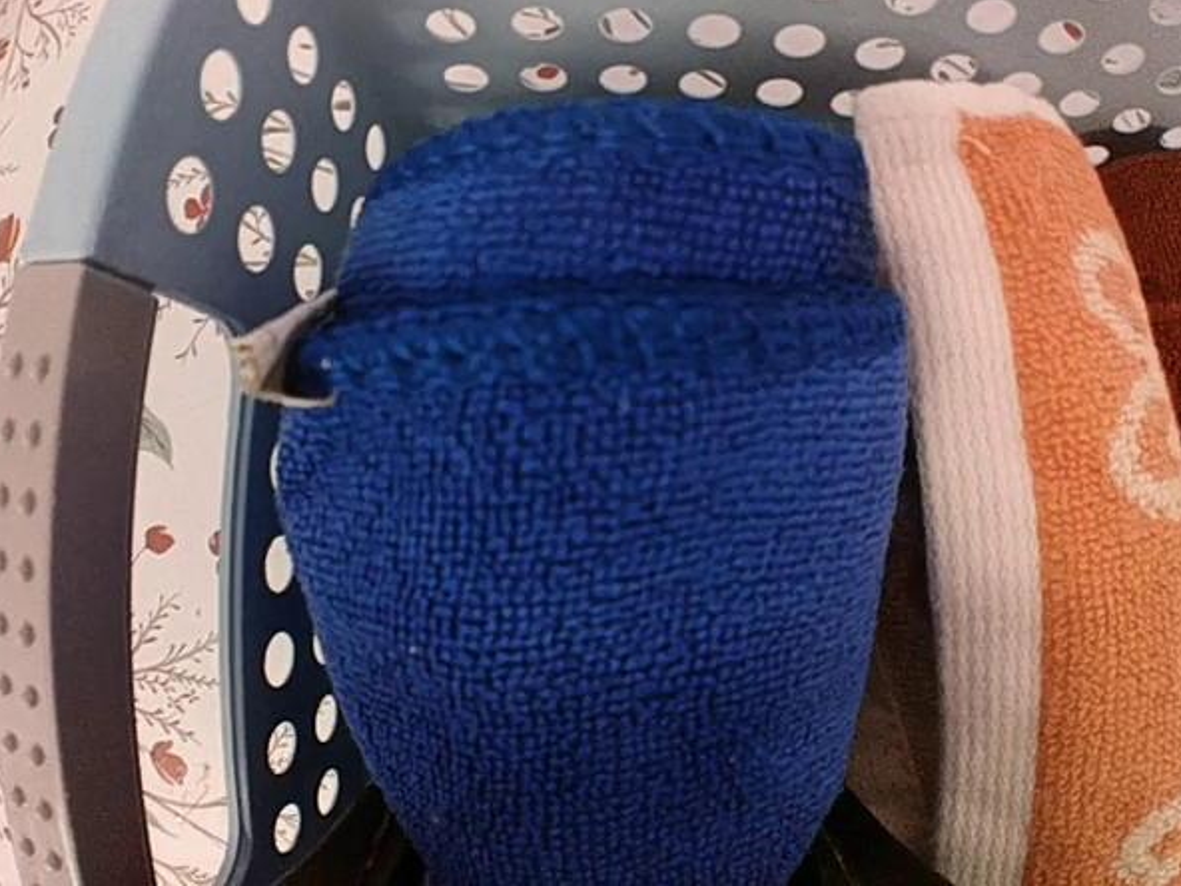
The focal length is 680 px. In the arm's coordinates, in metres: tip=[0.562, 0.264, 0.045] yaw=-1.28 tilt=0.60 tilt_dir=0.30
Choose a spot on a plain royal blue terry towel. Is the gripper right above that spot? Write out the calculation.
Plain royal blue terry towel: pixel (585, 501)
Where the gripper would land: (600, 750)
Gap right in the image ≈ 0.000 m
Gap up in the image ≈ 0.038 m
Image right, in the arm's axes = (cos(yaw), sin(yaw)) = (cos(-1.28), sin(-1.28)) = (0.287, -0.958)
Image up, in the arm's axes = (-sin(yaw), cos(yaw)) = (0.958, 0.287)
Move = gap right × image right + gap up × image up = 0.000 × (0.287, -0.958) + 0.038 × (0.958, 0.287) = (0.036, 0.011) m
Goal = tip + move = (0.562, 0.264) + (0.036, 0.011) = (0.598, 0.275) m
Distance to move = √(0.036² + 0.011²) = 0.038 m
Lined up (within 0.02 m)? 0.038 ≥ 0.02, so no
